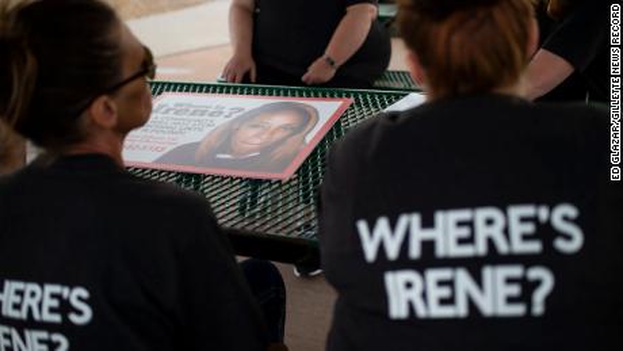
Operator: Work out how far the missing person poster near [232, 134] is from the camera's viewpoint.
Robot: The missing person poster near [232, 134] sits about 244.3 centimetres away.
